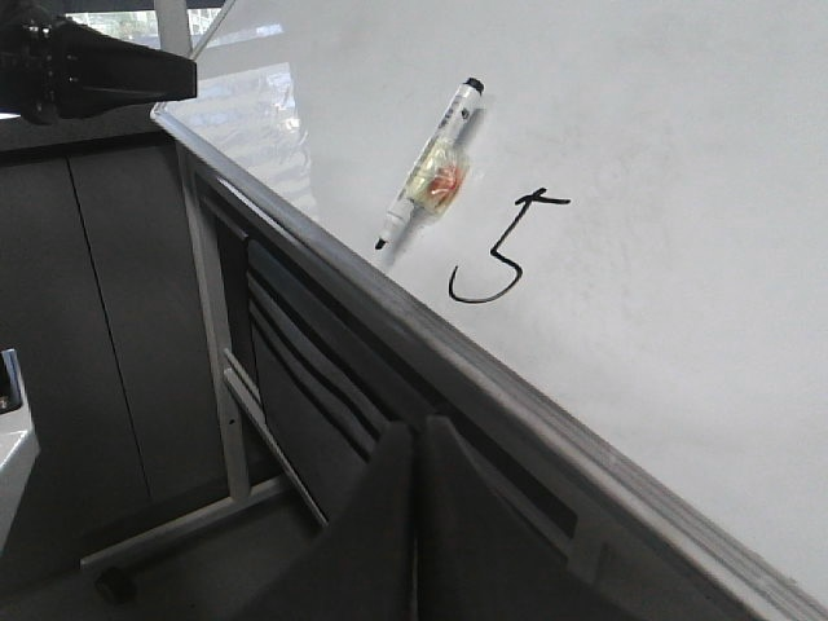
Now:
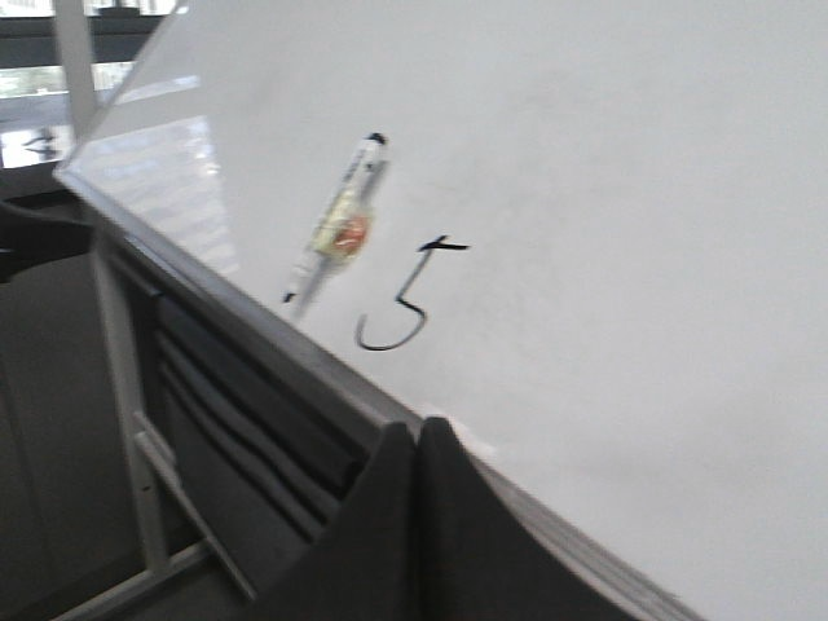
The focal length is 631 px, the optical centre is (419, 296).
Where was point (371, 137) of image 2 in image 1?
[468, 83]
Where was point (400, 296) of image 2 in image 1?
[494, 249]
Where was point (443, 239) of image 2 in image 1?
[542, 192]
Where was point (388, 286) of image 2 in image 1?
[482, 238]
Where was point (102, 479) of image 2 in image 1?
[192, 409]
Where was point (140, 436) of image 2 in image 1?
[228, 372]
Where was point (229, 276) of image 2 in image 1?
[321, 221]
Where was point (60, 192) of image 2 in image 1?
[155, 132]
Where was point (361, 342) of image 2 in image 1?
[453, 293]
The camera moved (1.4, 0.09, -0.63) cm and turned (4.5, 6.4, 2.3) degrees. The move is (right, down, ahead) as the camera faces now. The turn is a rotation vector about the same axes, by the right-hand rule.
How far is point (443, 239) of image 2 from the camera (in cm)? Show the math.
Same point in image 1: (542, 192)
Lens distortion: small
Without the rotation = (542, 192) rotated by (-4.5, -6.4, -2.3) degrees = (466, 240)
Shift in x = 466 − 443 = 23 px
Pixels from centre = 466 − 419 = 47 px
Depth = (focal length × move right − pixels from centre × move ahead) / shift = (631 × 1.4 − 47 × (-0.63)) / 23 = (883.4 − (-29.61)) / 23 = 913.01 / 23 = 39.7 cm
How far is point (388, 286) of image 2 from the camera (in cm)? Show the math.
Same point in image 1: (482, 238)
Lens distortion: small
Without the rotation = (482, 238) rotated by (-4.5, -6.4, -2.3) degrees = (410, 287)
Shift in x = 410 − 388 = 22 px
Pixels from centre = 410 − 419 = -9 px
Depth = (focal length × move right − pixels from centre × move ahead) / shift = (631 × 1.4 − (-9) × (-0.63)) / 22 = (883.4 − 5.67) / 22 = 877.73 / 22 = 39.9 cm
